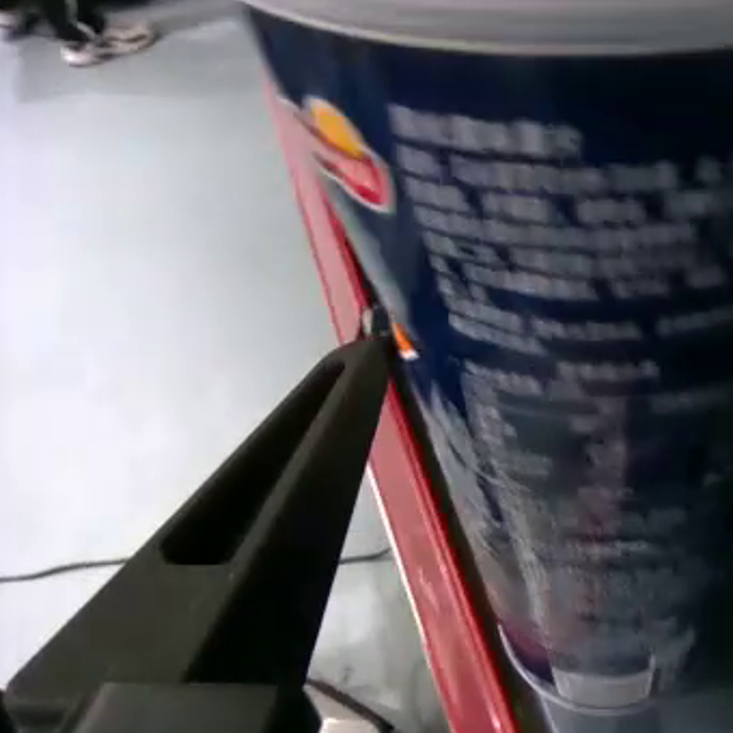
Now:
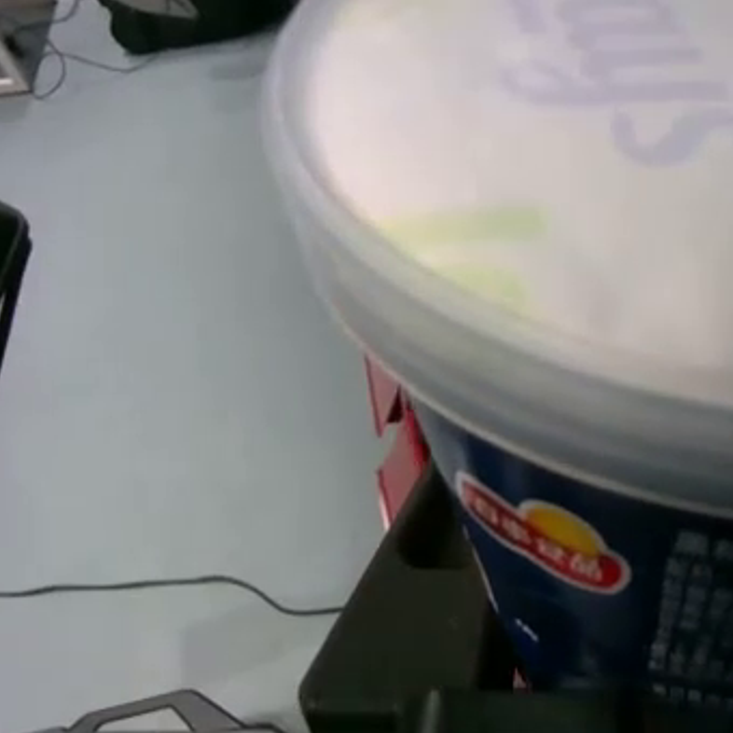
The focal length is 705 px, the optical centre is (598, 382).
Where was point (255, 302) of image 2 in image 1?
[226, 266]
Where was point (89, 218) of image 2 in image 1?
[42, 196]
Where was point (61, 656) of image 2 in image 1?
hidden
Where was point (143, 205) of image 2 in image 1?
[96, 177]
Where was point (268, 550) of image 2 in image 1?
hidden
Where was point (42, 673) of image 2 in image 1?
hidden
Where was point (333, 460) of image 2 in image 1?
hidden
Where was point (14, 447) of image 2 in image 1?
[4, 435]
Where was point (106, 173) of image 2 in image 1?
[52, 147]
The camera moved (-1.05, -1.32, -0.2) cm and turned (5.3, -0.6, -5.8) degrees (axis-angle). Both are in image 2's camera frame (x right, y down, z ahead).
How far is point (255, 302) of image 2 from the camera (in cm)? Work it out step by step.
Same point in image 1: (226, 266)
Lens distortion: small
Corrected for the turn = (226, 266) rotated by (-5.3, 0.6, 5.8) degrees = (250, 297)
Disparity in x = 250 − 255 = -5 px, too small to triangulate
Depth by eye ≈ 158.5 cm
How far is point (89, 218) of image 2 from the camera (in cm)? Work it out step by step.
Same point in image 1: (42, 196)
Lens distortion: small
Corrected for the turn = (42, 196) rotated by (-5.3, 0.6, 5.8) degrees = (84, 213)
Disparity in x = 84 − 89 = -5 px, too small to triangulate
Depth by eye ≈ 181.2 cm
